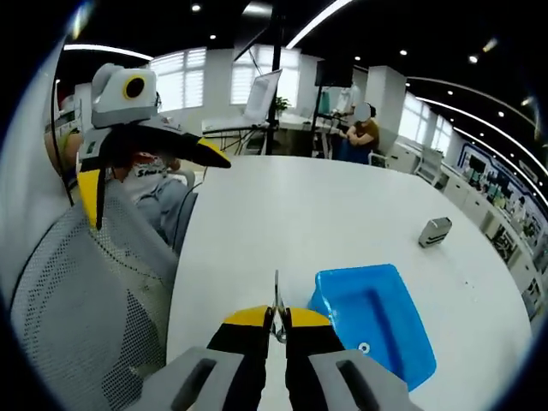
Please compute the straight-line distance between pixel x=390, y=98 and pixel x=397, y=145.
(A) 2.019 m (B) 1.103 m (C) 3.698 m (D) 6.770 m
B
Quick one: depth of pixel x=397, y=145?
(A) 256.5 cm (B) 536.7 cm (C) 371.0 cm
A
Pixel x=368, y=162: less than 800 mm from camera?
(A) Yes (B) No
B
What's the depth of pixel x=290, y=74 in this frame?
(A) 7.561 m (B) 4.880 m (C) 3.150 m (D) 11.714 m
C
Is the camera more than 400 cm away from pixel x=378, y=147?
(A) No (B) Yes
A
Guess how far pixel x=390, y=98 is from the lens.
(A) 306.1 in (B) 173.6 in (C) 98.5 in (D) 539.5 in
C
